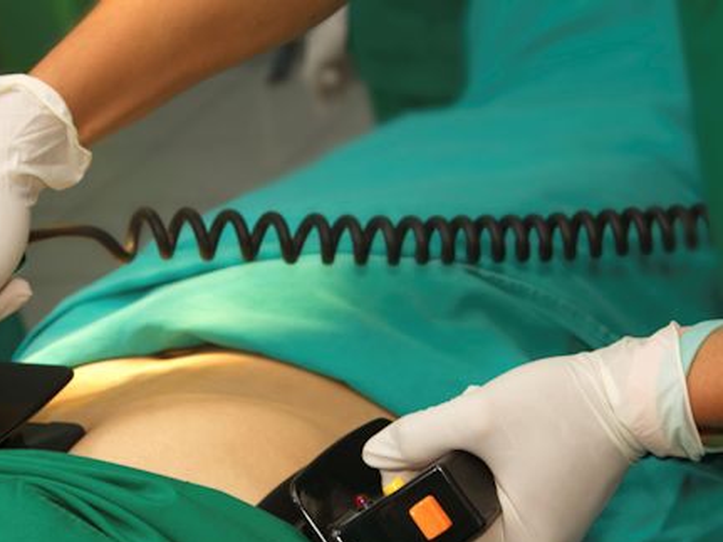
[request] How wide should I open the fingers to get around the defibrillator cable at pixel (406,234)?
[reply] about 3 cm
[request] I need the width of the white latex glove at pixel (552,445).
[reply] about 11 cm
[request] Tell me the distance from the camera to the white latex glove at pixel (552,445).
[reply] about 127 cm
